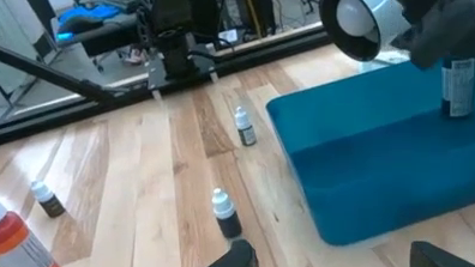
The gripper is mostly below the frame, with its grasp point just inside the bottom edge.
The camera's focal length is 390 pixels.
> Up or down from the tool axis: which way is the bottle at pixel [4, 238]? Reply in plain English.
To aim directly at the bottle at pixel [4, 238], the end effector must shift, in its own frame, down.
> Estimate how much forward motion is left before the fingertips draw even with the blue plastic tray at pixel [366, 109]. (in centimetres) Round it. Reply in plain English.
For the fingertips to be even with the blue plastic tray at pixel [366, 109], the arm must advance 36cm.
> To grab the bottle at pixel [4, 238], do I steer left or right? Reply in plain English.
Measured against the claw, the bottle at pixel [4, 238] lies left.
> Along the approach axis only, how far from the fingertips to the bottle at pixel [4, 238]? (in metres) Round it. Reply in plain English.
The bottle at pixel [4, 238] lies ahead of the gripper tips, along the gripper axis, by 0.18m.
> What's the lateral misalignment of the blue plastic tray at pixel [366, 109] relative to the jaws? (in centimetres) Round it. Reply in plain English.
The left/right displacement of the blue plastic tray at pixel [366, 109] relative to the tool tip is 7cm to the right.
